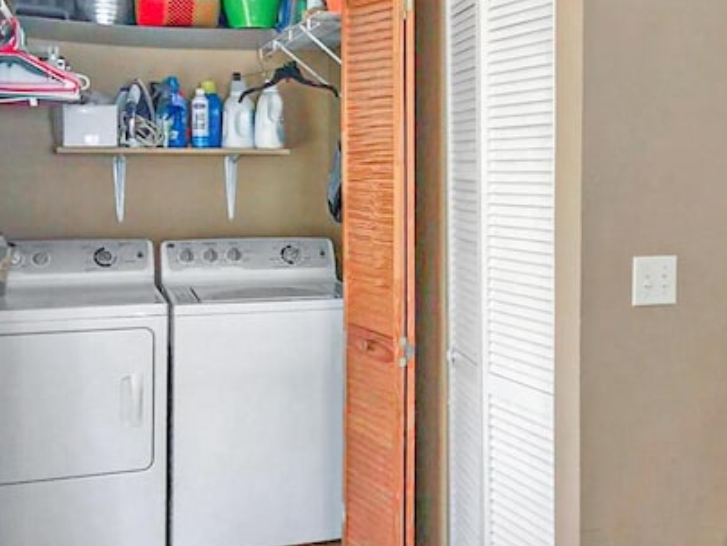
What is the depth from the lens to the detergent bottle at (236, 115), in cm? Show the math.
Edge pixels: (240, 73), (237, 149)
Physical size parallel to the image plane ≈ 29.7 cm
Size in pixels = √((240 - 237)² + (149 - 73)²) = 76 px
Focal length ≈ 1140 px
Distance = focal length × physical size / size in pixels = 1140 × 29.7 / 76 = 445.5 cm
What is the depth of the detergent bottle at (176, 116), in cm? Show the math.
Edge pixels: (174, 75), (176, 148)
Physical size parallel to the image plane ≈ 27.9 cm
Size in pixels = √((176 - 174)² + (148 - 75)²) = 73 px
Distance = focal length × physical size / size in pixels = 1140 × 27.9 / 73 = 435.7 cm
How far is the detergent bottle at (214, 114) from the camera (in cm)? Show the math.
Edge pixels: (212, 81), (217, 147)
Physical size parallel to the image plane ≈ 25.7 cm
Size in pixels = √((217 - 212)² + (147 - 81)²) = 66 px
Distance = focal length × physical size / size in pixels = 1140 × 25.7 / 66 = 443.9 cm
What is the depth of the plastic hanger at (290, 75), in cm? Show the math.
Edge pixels: (244, 92), (339, 93)
Physical size parallel to the image plane ≈ 36.1 cm
Size in pixels = √((339 - 244)² + (93 - 92)²) = 95 px
Distance = focal length × physical size / size in pixels = 1140 × 36.1 / 95 = 433.2 cm
